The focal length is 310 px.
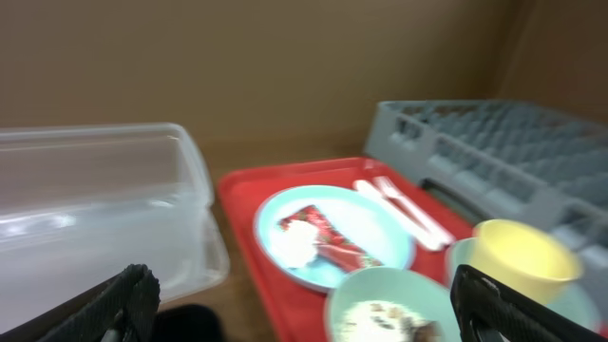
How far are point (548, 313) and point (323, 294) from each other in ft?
0.858

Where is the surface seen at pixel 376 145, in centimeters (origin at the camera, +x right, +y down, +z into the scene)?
(14.1, -5.1, 60.6)

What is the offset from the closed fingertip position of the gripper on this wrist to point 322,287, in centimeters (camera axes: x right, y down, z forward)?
(1.8, 7.8, 20.3)

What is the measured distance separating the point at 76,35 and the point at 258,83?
292 mm

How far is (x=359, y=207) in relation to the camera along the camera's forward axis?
43.5cm

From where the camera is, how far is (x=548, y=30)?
804 millimetres

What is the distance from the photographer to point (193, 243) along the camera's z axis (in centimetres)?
33.6

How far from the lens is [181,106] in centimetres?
55.7

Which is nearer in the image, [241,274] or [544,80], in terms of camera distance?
[241,274]

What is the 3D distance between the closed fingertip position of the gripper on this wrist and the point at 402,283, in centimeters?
22.3

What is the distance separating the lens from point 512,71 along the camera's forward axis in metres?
0.892

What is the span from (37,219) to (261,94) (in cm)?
40.6

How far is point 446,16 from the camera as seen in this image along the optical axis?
740 millimetres

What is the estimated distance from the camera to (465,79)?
0.880 metres

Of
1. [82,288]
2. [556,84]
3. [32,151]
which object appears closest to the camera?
[82,288]

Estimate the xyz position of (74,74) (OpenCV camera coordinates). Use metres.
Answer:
(-0.350, -0.148, 0.464)

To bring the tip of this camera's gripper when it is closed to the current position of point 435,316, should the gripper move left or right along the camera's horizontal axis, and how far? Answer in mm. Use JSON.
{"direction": "right", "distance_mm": 116}

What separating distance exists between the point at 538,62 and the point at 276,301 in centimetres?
95.5

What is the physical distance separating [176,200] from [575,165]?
628mm

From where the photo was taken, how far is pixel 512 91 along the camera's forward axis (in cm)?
89.8

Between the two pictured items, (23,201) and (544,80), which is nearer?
(23,201)

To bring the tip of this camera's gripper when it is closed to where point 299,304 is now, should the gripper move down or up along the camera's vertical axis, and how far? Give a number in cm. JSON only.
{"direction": "down", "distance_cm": 9.3}

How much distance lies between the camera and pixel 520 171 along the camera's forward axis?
1.270 feet

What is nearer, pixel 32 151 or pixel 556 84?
pixel 32 151

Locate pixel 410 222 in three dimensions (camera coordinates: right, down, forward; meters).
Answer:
(0.143, 0.069, 0.416)

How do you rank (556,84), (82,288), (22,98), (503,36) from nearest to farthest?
(82,288), (22,98), (556,84), (503,36)

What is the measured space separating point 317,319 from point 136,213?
0.820 ft
